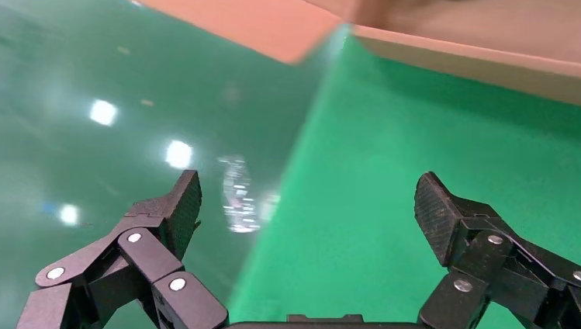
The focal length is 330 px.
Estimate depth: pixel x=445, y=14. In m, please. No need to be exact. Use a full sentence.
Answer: The camera sees pixel x=445, y=14 at a depth of 0.22 metres.
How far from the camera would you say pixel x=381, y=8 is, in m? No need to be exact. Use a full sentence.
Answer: Measured from the camera, pixel x=381, y=8 is 0.23 metres away.
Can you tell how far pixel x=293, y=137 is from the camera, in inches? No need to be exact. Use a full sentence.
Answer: Along the camera's viewing axis, pixel x=293, y=137 is 11 inches out.
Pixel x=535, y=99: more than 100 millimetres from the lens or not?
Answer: yes
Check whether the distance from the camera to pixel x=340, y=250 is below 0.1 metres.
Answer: no
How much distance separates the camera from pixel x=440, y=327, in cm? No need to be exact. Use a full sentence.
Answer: The range from the camera to pixel x=440, y=327 is 7 centimetres.
